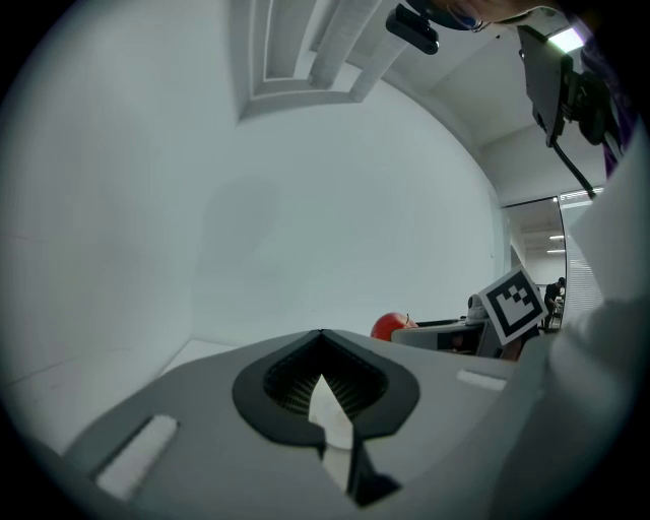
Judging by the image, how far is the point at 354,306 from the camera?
573 mm

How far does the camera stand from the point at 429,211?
2.454ft

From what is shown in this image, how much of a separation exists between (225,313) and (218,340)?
10.4 centimetres

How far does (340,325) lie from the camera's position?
1.811ft

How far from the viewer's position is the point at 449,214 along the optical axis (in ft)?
2.715

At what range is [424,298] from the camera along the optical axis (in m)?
0.705

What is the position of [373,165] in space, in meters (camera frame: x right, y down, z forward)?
(0.225, -0.439, 0.636)

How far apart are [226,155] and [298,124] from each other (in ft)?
1.073

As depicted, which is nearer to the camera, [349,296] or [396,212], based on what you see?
[349,296]

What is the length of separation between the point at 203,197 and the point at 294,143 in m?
0.395

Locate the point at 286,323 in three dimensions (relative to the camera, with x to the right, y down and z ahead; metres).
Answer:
(-0.131, 0.222, 0.491)

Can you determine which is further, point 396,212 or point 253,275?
point 396,212

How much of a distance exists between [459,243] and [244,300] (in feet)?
4.192

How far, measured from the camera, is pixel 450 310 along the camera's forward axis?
79.7 cm

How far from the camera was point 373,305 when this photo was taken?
0.600m

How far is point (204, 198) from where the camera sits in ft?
1.368

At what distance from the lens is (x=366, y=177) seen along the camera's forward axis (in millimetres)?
617

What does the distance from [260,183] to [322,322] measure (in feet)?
1.778

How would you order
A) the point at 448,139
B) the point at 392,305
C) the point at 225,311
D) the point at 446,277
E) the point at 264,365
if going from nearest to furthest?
the point at 264,365 < the point at 225,311 < the point at 392,305 < the point at 446,277 < the point at 448,139

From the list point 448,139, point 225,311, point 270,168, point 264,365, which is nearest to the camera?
point 264,365

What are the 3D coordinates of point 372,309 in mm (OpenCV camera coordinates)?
(193, 209, 598)

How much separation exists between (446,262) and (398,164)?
635 mm

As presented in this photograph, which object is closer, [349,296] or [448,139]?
[349,296]
